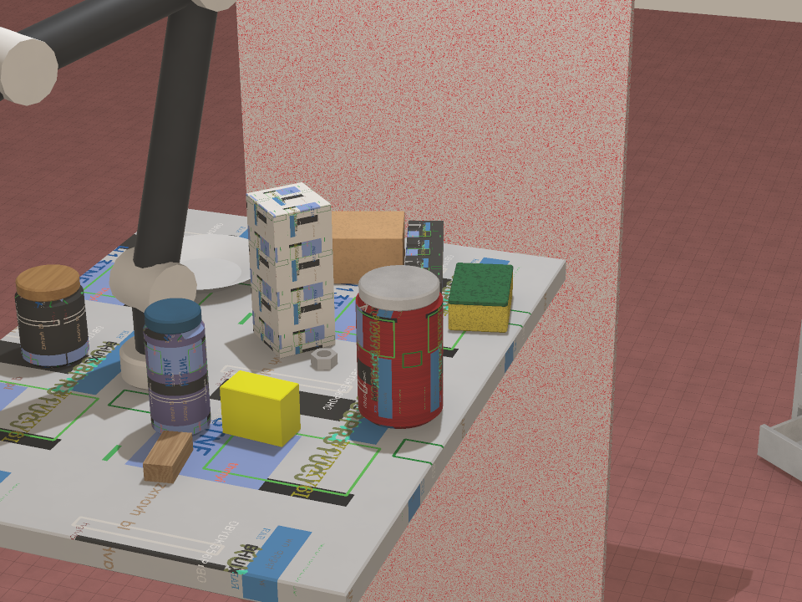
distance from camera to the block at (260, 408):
1.67 metres
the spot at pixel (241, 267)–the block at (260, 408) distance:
0.42 metres
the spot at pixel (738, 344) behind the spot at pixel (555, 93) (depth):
1.53 metres
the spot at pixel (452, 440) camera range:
1.71 metres
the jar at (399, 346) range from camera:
1.67 metres
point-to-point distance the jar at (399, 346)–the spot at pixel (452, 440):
0.12 metres
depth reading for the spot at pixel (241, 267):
2.07 metres
